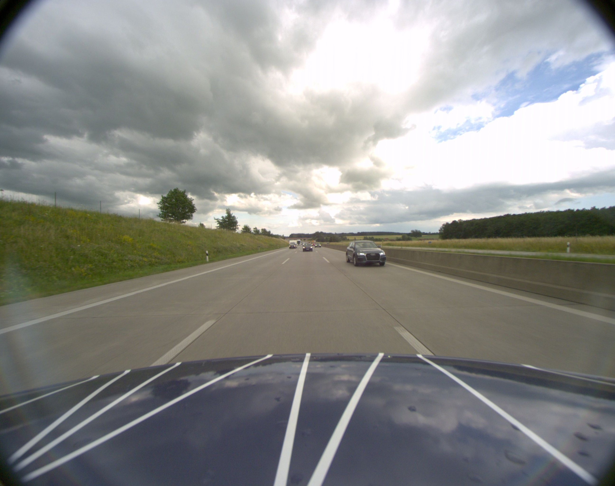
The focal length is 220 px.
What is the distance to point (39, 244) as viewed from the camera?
40.6ft

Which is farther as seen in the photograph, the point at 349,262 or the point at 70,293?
the point at 349,262

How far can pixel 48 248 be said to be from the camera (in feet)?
41.0

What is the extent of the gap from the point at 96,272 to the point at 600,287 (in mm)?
20192

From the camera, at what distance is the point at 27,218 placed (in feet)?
47.4

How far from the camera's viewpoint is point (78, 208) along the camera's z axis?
65.6 ft

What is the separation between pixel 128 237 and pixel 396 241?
70107 millimetres

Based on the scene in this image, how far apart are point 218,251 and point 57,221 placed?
52.6 ft

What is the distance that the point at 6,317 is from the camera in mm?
5495

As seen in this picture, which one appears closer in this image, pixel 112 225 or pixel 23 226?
pixel 23 226

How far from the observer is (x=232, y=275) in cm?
1154

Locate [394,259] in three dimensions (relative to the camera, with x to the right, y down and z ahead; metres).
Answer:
(6.03, 0.95, 15.12)

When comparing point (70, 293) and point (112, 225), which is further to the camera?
point (112, 225)

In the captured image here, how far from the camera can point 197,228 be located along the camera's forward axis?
133ft

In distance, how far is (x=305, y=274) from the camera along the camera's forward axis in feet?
36.4

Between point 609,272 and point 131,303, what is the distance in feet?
38.1

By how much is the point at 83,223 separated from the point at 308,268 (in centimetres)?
1935

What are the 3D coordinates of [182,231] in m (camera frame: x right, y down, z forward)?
(-19.38, -2.22, 33.16)

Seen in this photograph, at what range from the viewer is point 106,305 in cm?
635

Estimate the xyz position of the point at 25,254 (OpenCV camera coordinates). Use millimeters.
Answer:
(-14791, 472, 11261)

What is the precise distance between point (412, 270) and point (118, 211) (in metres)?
30.3

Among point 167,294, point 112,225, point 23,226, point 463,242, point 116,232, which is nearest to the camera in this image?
point 167,294

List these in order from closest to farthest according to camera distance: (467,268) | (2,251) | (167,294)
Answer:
(167,294)
(467,268)
(2,251)
